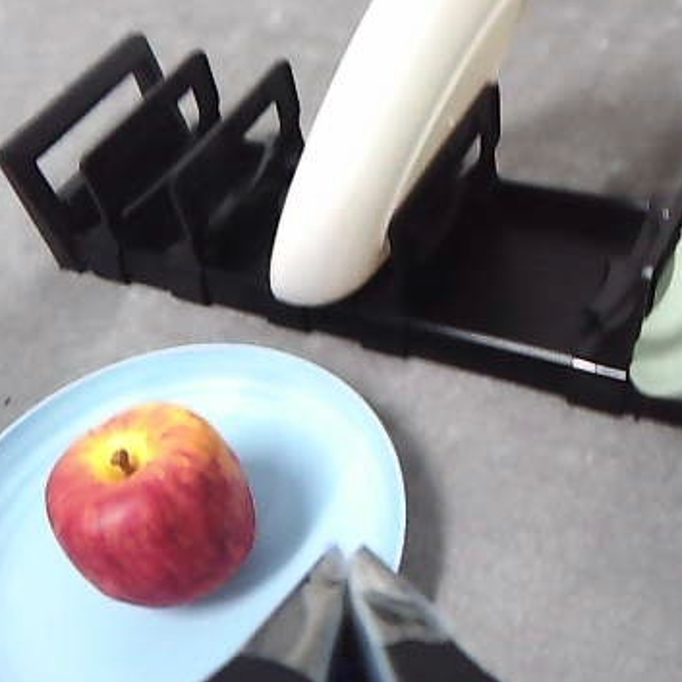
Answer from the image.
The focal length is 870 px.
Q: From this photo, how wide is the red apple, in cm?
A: 6.7
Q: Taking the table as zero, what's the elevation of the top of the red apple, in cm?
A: 7.0
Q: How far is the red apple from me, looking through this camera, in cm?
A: 29.5
